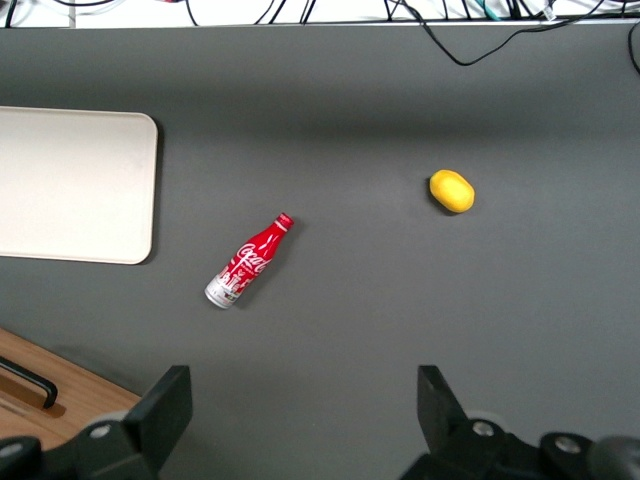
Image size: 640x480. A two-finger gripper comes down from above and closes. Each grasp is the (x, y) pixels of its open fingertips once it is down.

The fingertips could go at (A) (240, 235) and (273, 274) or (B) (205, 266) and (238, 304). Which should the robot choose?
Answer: A

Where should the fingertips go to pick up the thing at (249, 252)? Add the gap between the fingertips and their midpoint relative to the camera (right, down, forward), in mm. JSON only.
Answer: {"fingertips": [[237, 245], [268, 273]], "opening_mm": 72, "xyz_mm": [-123, 32, 660]}

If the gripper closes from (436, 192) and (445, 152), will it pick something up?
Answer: No

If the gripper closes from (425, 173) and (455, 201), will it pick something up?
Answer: No

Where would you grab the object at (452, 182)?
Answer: [[434, 207], [464, 176]]

